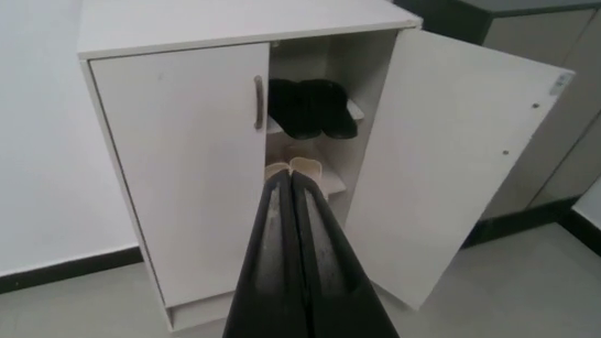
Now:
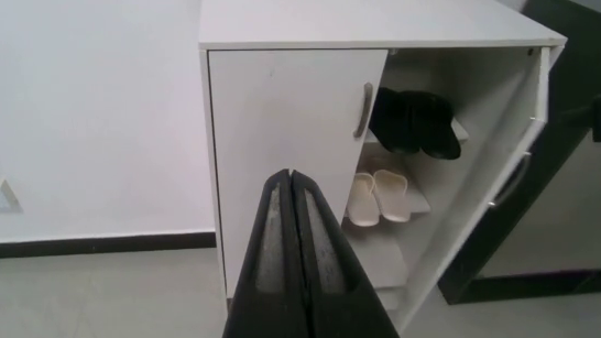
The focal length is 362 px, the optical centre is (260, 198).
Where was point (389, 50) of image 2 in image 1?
[270, 43]
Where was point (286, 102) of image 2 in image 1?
[181, 104]
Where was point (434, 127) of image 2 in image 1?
[334, 110]
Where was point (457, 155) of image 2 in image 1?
[355, 134]
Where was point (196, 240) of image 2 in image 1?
[124, 257]
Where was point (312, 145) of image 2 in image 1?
[216, 143]
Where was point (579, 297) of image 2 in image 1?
[486, 245]
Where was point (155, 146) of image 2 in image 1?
[65, 166]
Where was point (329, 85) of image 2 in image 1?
[220, 82]
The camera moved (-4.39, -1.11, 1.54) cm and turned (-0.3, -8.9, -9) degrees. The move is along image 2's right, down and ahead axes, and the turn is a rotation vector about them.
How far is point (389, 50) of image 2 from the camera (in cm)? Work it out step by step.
Same point in image 1: (270, 43)
Lens distortion: small
Without the rotation = (270, 43) rotated by (0.3, 8.9, 9) degrees = (352, 45)
Disparity in x = 352 - 389 = -37 px
Pixels from centre = 352 - 260 = 92 px
Depth = (focal length * move right - pixels from centre * move ahead) / disparity = (362 * (-4.39) - 92 * 1.54) / (-37) = (-1589.18 - 141.68) / (-37) = -1730.86 / (-37) = 46.8 cm
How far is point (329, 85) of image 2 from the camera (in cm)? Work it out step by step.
Same point in image 1: (220, 82)
Lens distortion: small
Without the rotation = (220, 82) rotated by (0.3, 8.9, 9) degrees = (295, 80)
Disparity in x = 295 - 329 = -34 px
Pixels from centre = 295 - 260 = 35 px
Depth = (focal length * move right - pixels from centre * move ahead) / disparity = (362 * (-4.39) - 35 * 1.54) / (-34) = (-1589.18 - 53.9) / (-34) = -1643.08 / (-34) = 48.3 cm
